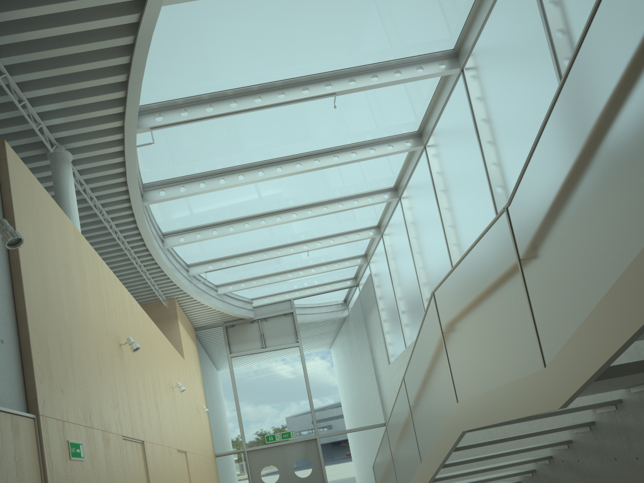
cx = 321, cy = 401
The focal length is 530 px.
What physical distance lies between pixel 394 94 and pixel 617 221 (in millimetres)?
6088

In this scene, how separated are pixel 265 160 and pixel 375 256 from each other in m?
5.18

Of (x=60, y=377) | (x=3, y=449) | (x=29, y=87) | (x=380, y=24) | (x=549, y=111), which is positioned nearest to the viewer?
(x=549, y=111)

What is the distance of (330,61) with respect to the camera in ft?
20.9

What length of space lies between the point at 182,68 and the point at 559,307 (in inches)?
204

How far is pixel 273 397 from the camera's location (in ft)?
48.0

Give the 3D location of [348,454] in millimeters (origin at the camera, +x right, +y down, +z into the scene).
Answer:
(712, 1444, 14575)

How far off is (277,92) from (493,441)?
4.91 metres

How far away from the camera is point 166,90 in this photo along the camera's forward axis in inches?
241

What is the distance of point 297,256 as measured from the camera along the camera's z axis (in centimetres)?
1247

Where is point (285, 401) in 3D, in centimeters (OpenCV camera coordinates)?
(-101, 0, 1463)

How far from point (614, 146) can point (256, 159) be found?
6.70m

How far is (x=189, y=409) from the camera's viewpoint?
11.0m

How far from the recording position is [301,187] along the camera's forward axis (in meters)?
9.26

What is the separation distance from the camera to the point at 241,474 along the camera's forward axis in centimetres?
1427

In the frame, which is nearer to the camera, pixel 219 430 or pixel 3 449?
pixel 3 449

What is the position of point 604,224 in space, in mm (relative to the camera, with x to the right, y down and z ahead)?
(1260, -787, 2382)

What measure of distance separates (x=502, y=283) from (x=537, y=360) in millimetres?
582

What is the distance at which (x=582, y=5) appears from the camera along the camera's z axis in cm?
450

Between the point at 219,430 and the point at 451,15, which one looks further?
the point at 219,430

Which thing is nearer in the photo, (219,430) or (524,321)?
(524,321)

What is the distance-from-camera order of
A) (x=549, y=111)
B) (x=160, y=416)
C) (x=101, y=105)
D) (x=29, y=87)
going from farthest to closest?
(x=160, y=416) > (x=101, y=105) > (x=29, y=87) > (x=549, y=111)

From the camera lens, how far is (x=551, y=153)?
105 inches
